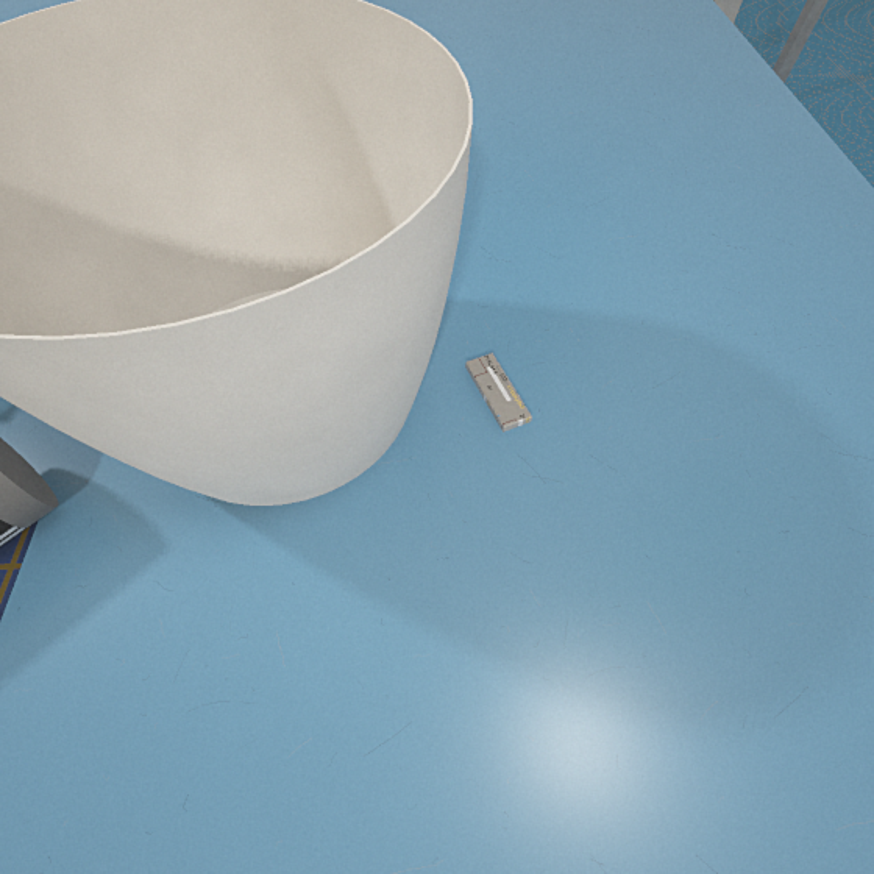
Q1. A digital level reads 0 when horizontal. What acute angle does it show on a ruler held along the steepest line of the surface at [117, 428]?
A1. 84 degrees

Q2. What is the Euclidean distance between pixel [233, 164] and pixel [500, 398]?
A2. 0.200 m

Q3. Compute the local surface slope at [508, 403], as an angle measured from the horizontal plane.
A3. 0 degrees

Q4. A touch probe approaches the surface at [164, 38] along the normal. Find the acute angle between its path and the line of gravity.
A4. 88 degrees

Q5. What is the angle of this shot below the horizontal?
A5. 59 degrees

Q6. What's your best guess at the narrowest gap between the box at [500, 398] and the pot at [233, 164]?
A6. 0.030 m

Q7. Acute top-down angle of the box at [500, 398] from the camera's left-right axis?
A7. 67 degrees

